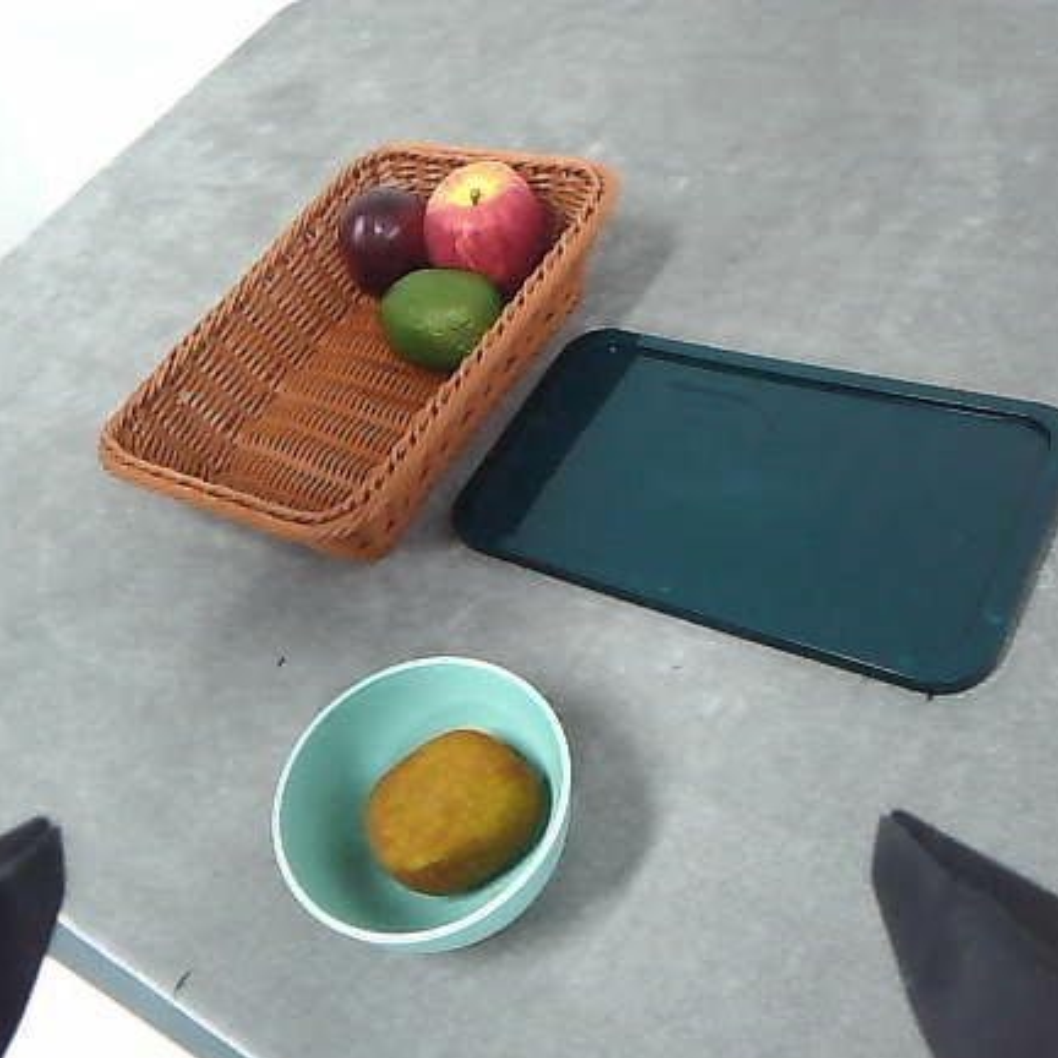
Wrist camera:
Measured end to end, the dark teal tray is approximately 26.8 centimetres.
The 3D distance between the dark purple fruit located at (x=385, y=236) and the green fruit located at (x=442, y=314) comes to 8.1 centimetres.
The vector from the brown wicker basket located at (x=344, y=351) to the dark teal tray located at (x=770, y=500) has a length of 28.3 centimetres.
